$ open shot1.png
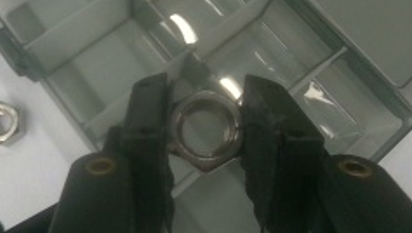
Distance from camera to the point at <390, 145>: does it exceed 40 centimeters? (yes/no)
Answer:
No.
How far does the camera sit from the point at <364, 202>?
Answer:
6.5 centimeters.
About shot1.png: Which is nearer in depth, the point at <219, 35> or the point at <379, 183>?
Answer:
The point at <379, 183>.
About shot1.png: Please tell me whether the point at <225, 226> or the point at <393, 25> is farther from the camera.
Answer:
The point at <393, 25>.
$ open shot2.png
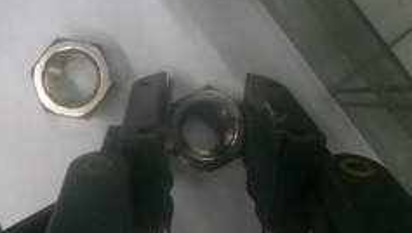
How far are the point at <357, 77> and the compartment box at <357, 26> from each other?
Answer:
1.8 centimeters.
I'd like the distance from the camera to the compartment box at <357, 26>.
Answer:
7.4 centimeters.
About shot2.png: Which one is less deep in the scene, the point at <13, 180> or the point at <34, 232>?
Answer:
The point at <34, 232>.
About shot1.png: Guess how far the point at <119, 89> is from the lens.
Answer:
21.4 centimeters.
